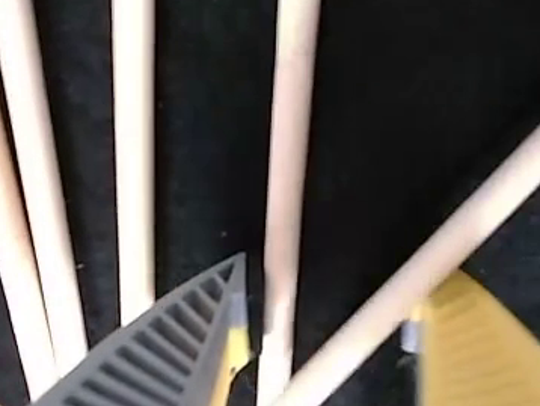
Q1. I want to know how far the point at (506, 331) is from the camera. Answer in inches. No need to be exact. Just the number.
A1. 4

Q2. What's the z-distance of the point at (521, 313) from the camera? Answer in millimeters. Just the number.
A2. 123

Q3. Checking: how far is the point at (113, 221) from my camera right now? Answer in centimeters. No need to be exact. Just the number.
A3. 12

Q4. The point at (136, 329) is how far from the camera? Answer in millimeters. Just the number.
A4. 106

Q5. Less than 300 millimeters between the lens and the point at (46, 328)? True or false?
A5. true

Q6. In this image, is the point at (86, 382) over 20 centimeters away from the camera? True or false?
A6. false

